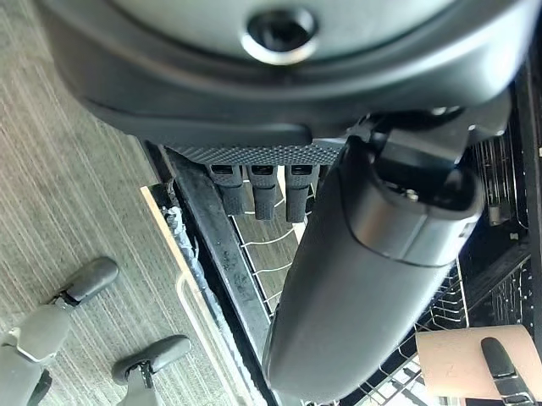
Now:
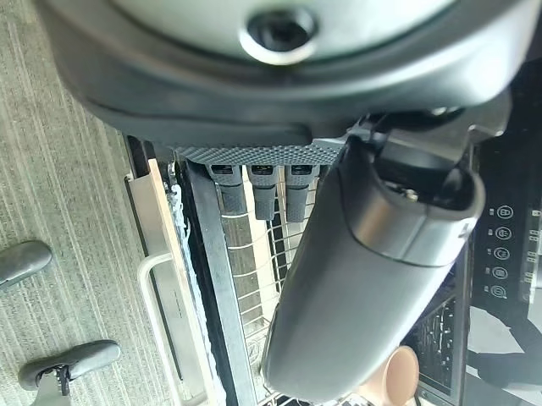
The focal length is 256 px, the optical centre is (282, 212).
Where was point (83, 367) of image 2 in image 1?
[162, 360]
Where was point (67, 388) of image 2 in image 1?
[151, 381]
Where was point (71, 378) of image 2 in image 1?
[154, 371]
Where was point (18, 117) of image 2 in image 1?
[64, 151]
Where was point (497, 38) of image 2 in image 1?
on the gripper
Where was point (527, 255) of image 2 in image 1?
out of view
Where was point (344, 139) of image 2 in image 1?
on the gripper
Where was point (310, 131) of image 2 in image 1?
on the gripper
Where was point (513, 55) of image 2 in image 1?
on the gripper
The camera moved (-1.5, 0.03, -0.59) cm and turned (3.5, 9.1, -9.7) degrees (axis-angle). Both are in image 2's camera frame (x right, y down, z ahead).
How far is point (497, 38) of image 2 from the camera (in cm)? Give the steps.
In image 1: it moves with the camera, so can't triangulate
Depth by eye ≈ 4.1 cm
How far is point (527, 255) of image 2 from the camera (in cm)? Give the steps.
In image 1: out of view, so can't triangulate
Depth by eye ≈ 27.9 cm
